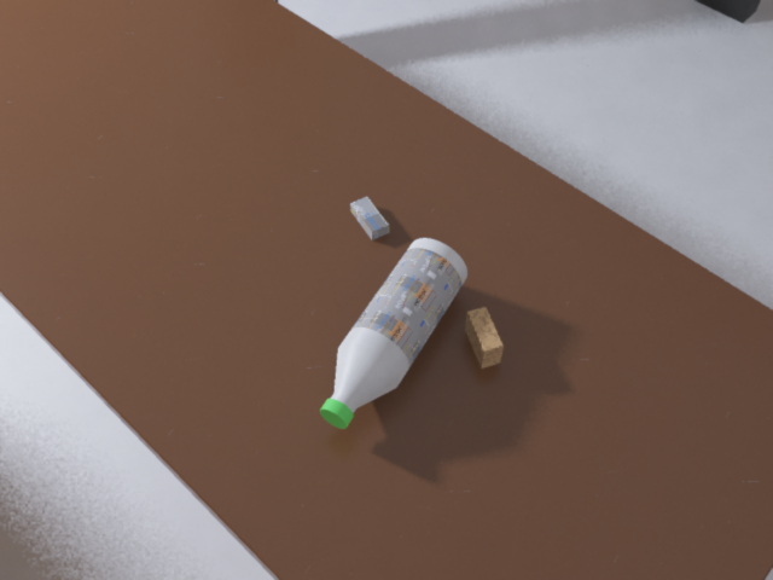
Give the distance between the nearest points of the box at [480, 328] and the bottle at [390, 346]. Approximately 2.1 cm.
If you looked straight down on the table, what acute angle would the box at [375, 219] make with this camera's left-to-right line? Approximately 60°.
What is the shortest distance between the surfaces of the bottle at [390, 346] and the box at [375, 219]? Approximately 5.8 cm.
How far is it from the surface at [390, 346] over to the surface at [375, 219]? Approximately 20.9 cm.
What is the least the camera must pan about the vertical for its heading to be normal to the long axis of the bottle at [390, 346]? Approximately 60°.
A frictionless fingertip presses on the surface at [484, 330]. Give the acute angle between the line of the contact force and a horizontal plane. Approximately 89°.
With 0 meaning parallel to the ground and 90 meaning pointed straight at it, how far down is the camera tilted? Approximately 55°.
